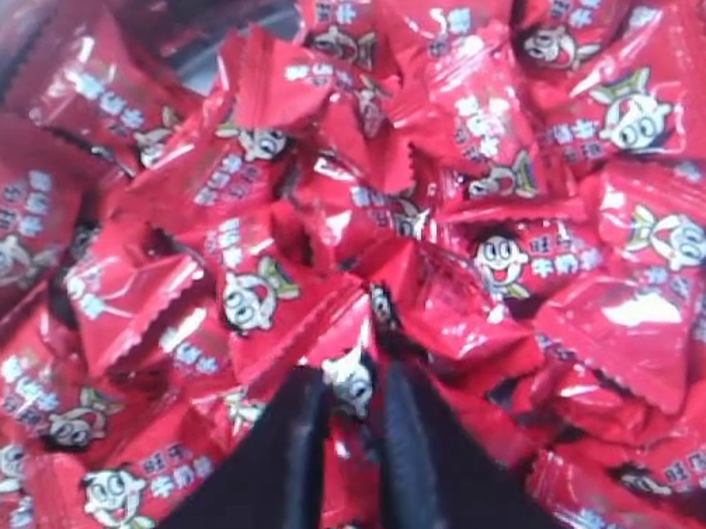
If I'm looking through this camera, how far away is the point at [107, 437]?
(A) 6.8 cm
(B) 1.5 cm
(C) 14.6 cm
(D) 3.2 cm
C
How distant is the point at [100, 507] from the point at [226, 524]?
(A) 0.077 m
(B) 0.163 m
A
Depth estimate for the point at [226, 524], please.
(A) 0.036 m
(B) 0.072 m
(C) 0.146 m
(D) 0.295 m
B
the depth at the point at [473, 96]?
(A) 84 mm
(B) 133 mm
B
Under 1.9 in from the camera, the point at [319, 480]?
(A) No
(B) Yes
A
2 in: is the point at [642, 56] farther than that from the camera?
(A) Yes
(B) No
A
